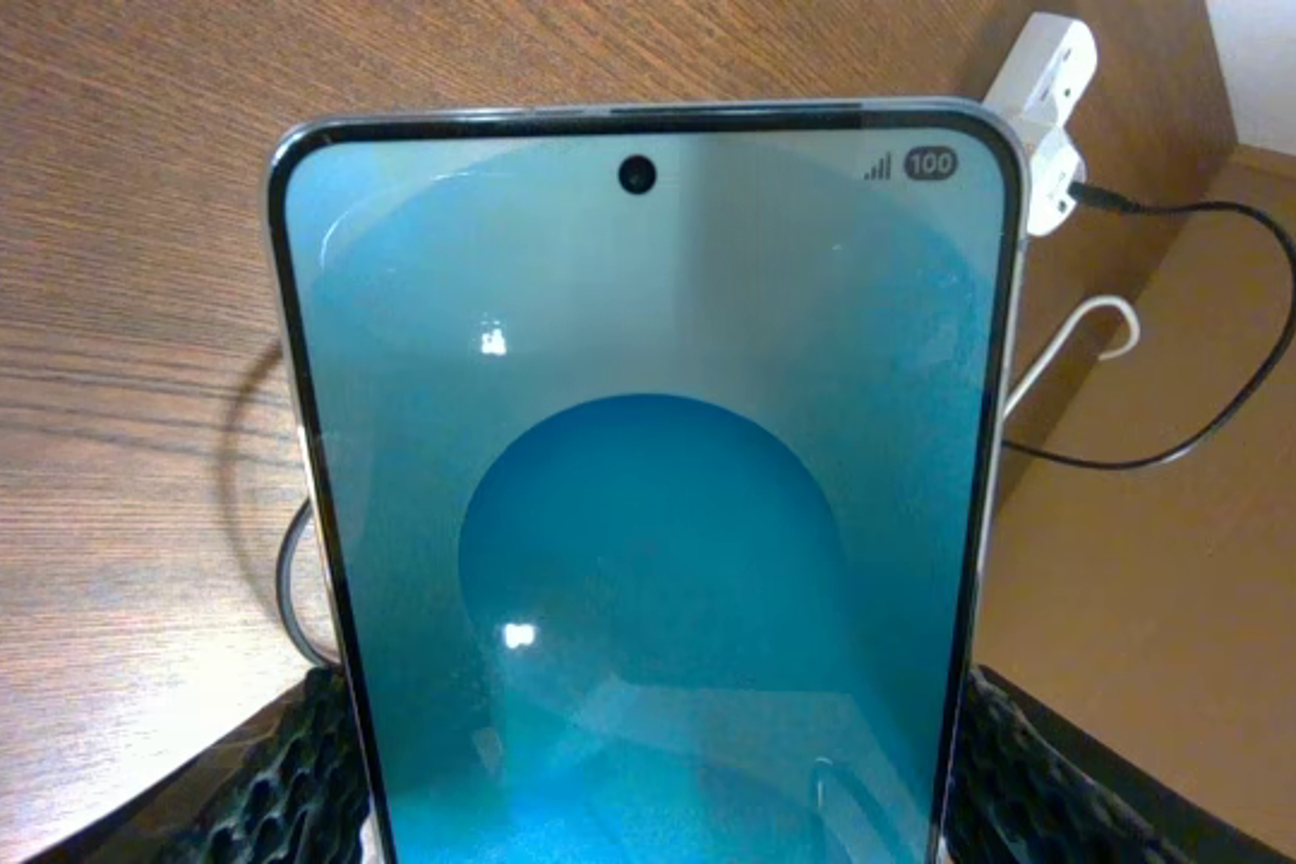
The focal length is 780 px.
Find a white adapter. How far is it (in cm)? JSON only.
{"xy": [1052, 61], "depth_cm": 40.5}
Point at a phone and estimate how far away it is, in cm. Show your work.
Position in the image: (646, 313)
Endpoints: (310, 481), (992, 481)
Apparent span = 992 - 310 = 682 px
Physical span ≈ 7.1 cm
Distance = focal length * physical span / apparent span = 780 * 7.1 / 682 = 8.1 cm
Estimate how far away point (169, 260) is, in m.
0.21
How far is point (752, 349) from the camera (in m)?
0.08
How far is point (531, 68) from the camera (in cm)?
25.3
